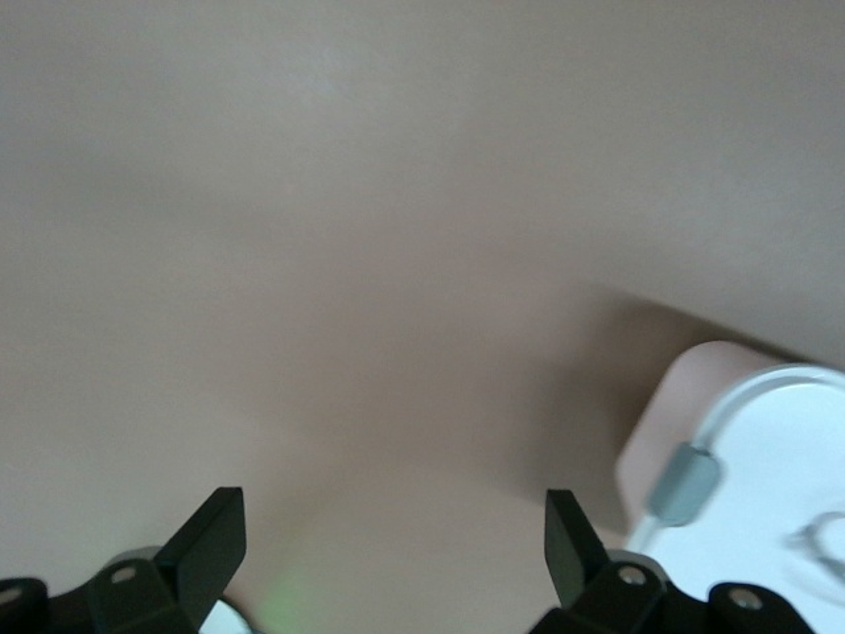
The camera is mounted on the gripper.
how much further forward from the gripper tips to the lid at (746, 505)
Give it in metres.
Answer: Approx. 0.213 m.
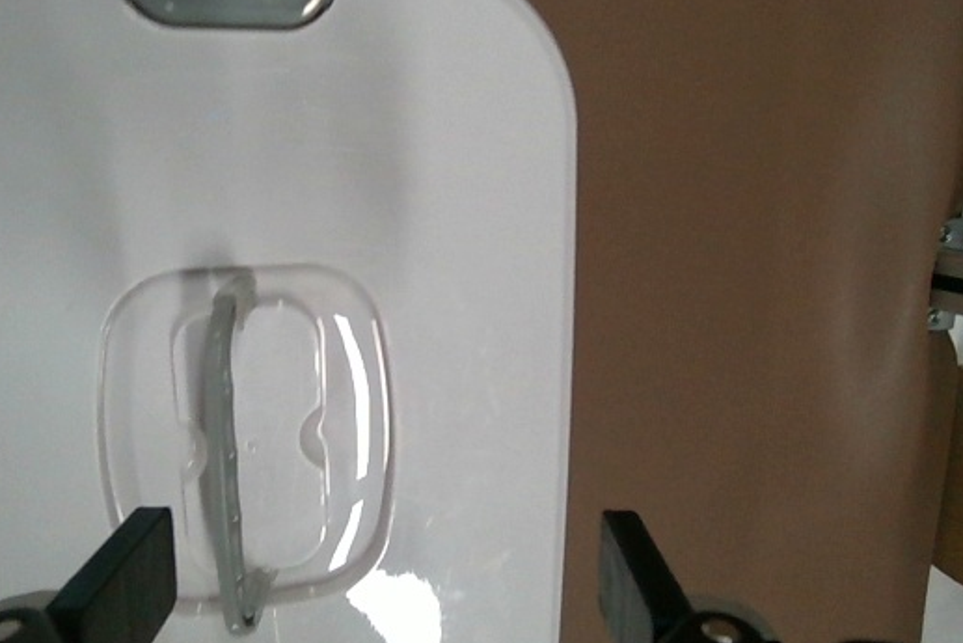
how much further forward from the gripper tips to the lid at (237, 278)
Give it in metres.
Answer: Approx. 0.078 m.
